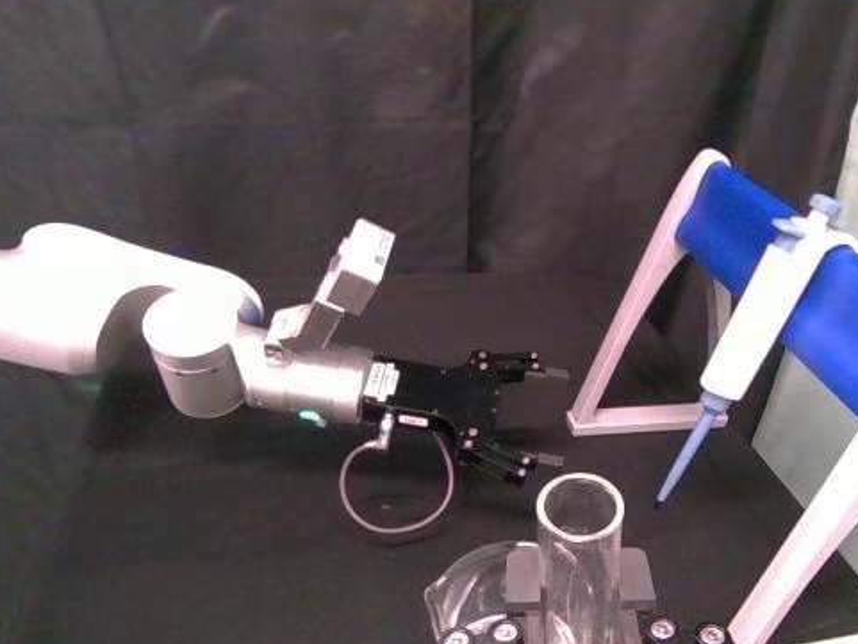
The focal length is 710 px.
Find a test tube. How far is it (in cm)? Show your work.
Location: (578, 503)
Endpoints: (541, 594), (618, 594)
Span in pixels = 618 - 541 = 77 px
True span ≈ 1.5 cm
Distance = focal length × true span / span in pixels = 710 × 1.5 / 77 = 13.8 cm
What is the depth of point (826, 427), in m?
1.005
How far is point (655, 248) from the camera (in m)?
0.597
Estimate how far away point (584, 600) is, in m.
0.139
